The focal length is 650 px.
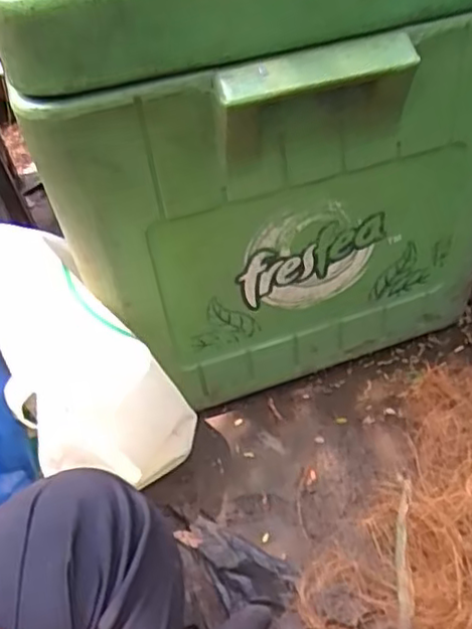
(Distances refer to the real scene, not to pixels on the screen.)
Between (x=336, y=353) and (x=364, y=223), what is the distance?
0.187m

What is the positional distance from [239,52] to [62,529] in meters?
0.345

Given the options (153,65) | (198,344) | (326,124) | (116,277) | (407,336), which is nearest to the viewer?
(153,65)

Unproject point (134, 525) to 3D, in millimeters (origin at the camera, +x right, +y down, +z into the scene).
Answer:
(-67, 141, 449)

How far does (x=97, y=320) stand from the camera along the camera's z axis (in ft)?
1.948

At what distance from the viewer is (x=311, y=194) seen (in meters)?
0.579

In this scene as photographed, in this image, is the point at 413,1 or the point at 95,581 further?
the point at 413,1

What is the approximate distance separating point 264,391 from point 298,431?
62 millimetres

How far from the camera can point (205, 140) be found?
495 mm

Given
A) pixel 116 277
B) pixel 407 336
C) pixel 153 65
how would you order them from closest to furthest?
1. pixel 153 65
2. pixel 116 277
3. pixel 407 336

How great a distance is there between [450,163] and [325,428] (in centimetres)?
32.0

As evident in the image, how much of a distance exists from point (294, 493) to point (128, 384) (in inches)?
9.58

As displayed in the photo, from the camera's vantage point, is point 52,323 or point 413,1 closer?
point 413,1

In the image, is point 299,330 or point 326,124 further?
point 299,330

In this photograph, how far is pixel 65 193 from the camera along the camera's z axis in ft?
1.677

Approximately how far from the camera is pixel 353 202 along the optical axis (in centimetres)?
60.0

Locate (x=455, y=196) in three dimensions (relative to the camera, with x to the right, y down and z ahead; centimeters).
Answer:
(21.8, -11.7, 63.3)

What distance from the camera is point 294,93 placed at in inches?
18.97

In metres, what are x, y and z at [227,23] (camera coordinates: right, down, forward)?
(-0.005, -0.200, 0.442)

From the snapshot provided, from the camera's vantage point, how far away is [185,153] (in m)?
0.500

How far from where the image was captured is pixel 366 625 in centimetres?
57.4

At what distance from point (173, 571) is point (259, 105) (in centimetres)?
33.7

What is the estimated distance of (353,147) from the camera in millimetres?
551
